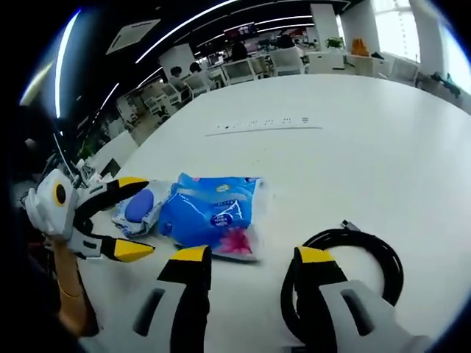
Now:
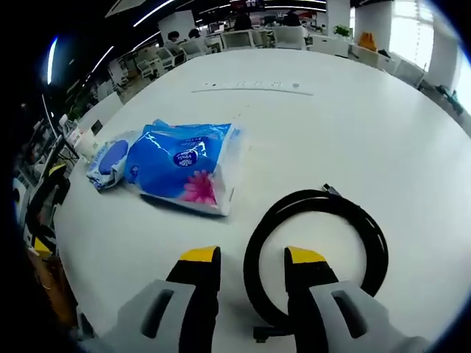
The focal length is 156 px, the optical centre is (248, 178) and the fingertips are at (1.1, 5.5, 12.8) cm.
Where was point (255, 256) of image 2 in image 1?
[289, 291]
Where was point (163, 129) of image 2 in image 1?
[192, 188]
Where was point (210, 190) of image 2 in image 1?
[245, 242]
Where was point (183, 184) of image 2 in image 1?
[219, 238]
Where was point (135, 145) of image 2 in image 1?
[167, 204]
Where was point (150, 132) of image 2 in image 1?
[181, 193]
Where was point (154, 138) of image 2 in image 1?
[188, 200]
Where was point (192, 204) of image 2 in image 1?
[229, 254]
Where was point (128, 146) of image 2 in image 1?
[155, 198]
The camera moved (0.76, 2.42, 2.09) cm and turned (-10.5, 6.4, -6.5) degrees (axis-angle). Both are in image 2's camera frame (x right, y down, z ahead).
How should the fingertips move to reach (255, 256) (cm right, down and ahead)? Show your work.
Same point in image 1: (289, 291)
Lens distortion: too large to triangulate
Estimated depth ≈ 11.4 cm
Right of the camera ≈ 0.5 cm
Down from the camera ≈ 6.2 cm
From the fingertips = (right, down, depth) - fingertips = (0.5, 6.2, 11.4) - (1.1, 5.5, 12.8) = (-0.6, 0.7, -1.4) cm
Between the fingers? yes
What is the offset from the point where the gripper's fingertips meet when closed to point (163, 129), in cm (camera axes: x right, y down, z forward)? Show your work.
Same point in image 1: (192, 188)
Lens distortion: too large to triangulate
Estimated depth ≈ 14.3 cm
Right of the camera ≈ -9.1 cm
Down from the camera ≈ -5.3 cm
From the fingertips = (right, down, depth) - fingertips = (-9.1, -5.3, 14.3) - (1.1, 5.5, 12.8) = (-10.2, -10.8, 1.5) cm
Between the fingers? no
